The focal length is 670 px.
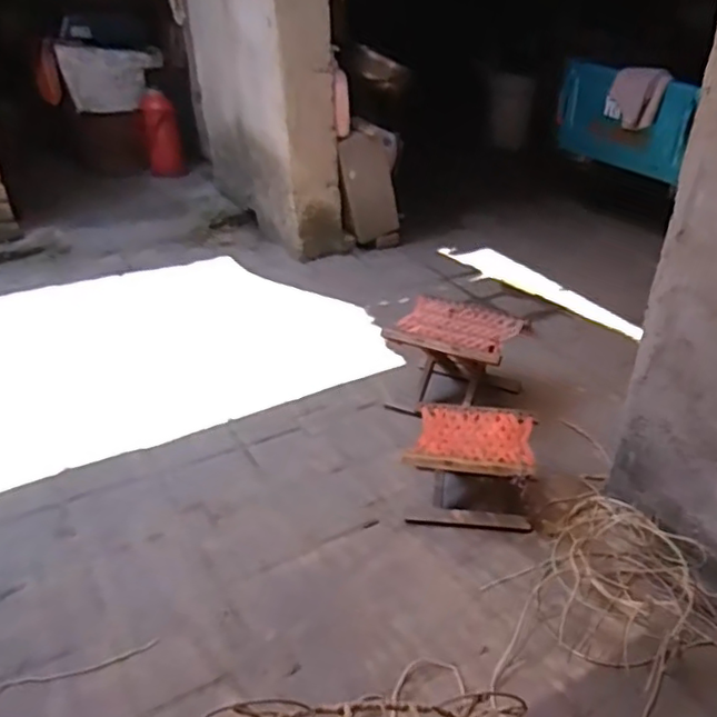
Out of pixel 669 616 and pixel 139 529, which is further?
pixel 139 529

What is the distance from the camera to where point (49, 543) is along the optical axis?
1.51 metres

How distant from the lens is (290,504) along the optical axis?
5.110ft

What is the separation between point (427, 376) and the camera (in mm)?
1883

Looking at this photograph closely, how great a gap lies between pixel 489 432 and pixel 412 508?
10.04 inches

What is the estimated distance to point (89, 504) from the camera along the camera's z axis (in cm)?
164.3

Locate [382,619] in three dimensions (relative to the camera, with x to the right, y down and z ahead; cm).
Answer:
(4.7, 50.6, 123.5)

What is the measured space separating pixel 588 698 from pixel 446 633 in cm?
28.9

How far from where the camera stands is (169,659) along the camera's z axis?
3.945ft

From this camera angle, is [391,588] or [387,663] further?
[391,588]

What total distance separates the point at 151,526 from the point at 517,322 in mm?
1076

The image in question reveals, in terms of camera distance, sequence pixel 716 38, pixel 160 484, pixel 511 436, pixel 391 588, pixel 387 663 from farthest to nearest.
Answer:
pixel 160 484 > pixel 511 436 > pixel 391 588 > pixel 387 663 > pixel 716 38

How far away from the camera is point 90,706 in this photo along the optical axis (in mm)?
1136

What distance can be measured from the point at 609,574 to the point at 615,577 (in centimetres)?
1.4

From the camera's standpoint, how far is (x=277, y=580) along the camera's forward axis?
1.35 meters

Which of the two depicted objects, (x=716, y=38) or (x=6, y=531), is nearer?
(x=716, y=38)

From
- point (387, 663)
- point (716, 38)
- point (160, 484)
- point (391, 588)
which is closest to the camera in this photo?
point (716, 38)

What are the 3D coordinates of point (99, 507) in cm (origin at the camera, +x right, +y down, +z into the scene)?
(-58.5, 35.8, 162.7)

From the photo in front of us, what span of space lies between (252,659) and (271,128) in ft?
6.77

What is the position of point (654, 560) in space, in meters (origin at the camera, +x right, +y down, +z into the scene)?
(0.650, 0.443, 1.339)

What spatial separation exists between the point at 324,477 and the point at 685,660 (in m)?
0.91

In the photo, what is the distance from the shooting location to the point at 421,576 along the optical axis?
132.3 cm

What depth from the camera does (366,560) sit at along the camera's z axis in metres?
1.39
